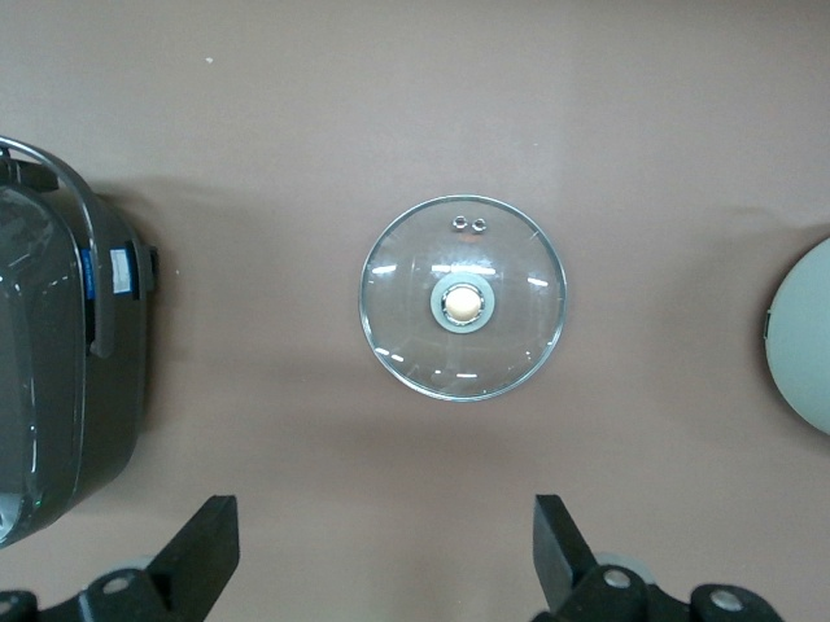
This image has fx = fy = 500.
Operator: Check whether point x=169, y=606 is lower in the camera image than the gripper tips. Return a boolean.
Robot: true
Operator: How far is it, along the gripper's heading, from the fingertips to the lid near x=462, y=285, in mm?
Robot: 380 millimetres
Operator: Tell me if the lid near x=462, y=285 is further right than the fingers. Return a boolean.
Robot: true
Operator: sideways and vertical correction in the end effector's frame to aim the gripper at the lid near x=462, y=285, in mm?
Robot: right: 56 millimetres, up: 62 millimetres
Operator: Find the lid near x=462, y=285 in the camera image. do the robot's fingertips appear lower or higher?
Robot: lower
